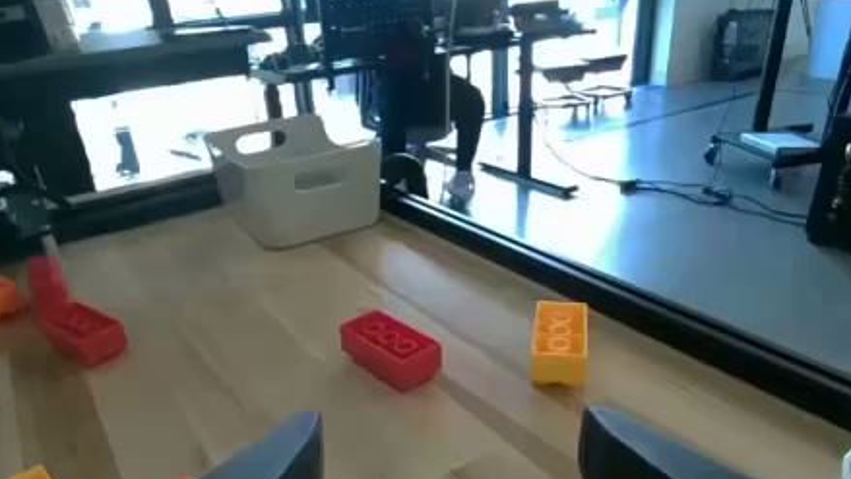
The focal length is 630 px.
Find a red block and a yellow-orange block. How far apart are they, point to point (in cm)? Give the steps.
Red block: at (384, 346), depth ~ 38.3 cm
Yellow-orange block: at (557, 348), depth ~ 36.5 cm
Offset in the image plane ~ 10.0 cm
Depth offset = 38.3 - 36.5 = 1.8 cm
Total distance = sqrt(offset in the image plane**2 + depth offset**2) = sqrt(10.0**2 + 1.8**2) = 10.2 cm
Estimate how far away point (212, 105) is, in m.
2.70
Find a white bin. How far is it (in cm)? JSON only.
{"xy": [299, 189], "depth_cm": 57.4}
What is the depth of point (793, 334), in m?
1.91
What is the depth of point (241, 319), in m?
0.47
